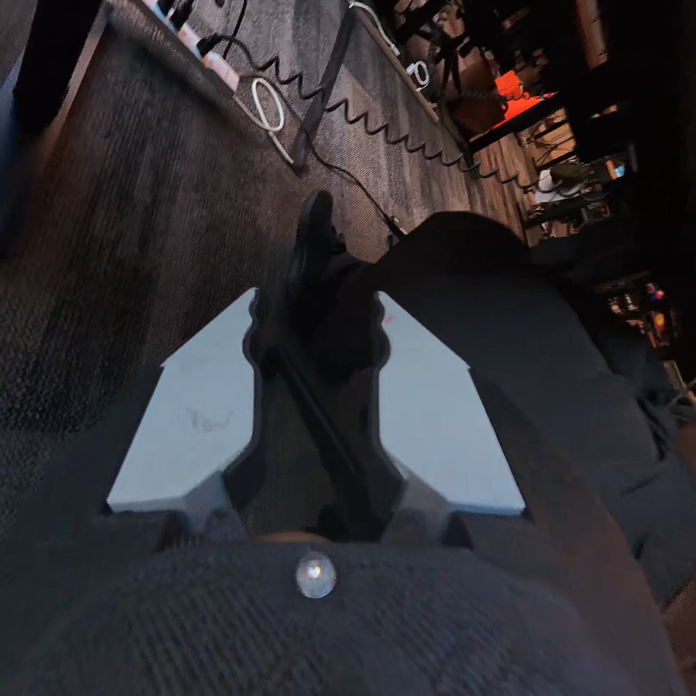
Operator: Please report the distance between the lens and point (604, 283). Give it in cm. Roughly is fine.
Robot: 101 centimetres
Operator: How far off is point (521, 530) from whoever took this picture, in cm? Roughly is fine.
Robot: 6 centimetres
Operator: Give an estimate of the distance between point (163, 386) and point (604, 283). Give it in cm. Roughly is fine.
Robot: 119 centimetres
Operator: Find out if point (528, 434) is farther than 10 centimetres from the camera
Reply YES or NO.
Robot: NO
